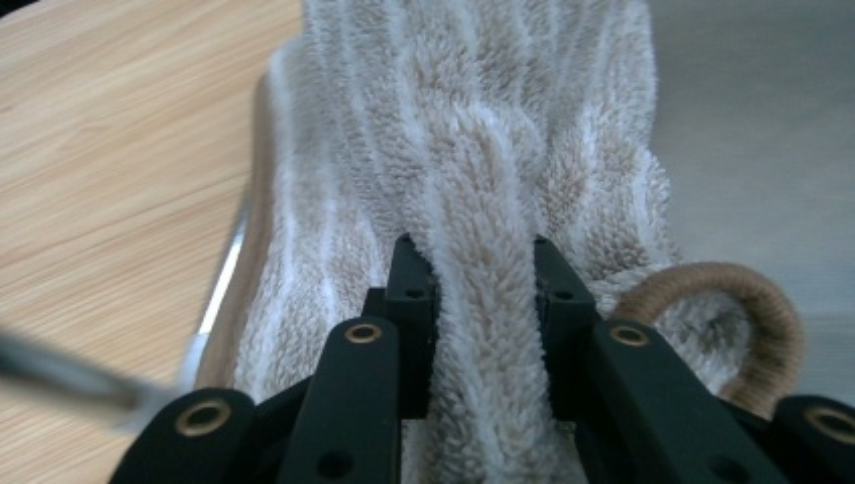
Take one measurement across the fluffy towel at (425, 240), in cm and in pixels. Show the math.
Real size ≈ 10.5 cm
Edge pixels: (271, 240), (668, 240)
Size in pixels = 668 − 271 = 397 px
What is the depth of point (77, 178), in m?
0.182
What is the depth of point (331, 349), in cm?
6.6
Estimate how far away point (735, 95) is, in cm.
13.6
